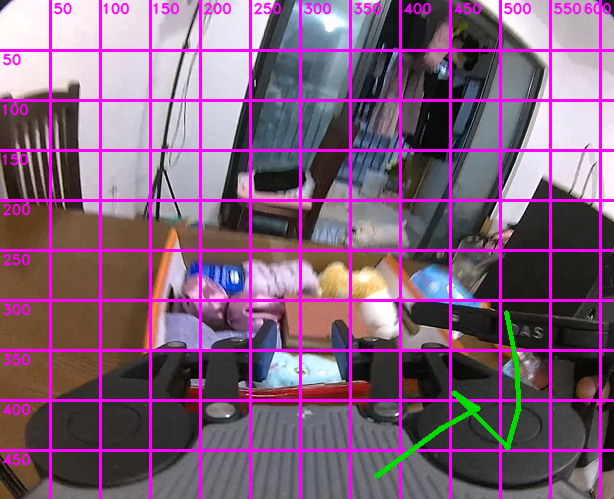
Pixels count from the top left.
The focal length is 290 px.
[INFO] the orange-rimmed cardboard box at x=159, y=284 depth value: 0.25 m
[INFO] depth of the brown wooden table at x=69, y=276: 0.29 m
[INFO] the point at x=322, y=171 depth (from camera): 1.54 m
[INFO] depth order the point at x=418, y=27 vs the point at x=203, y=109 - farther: the point at x=418, y=27
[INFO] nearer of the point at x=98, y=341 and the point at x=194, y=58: the point at x=98, y=341
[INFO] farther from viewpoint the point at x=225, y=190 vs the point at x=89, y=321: the point at x=225, y=190
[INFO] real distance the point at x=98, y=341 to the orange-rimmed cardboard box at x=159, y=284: 0.10 m
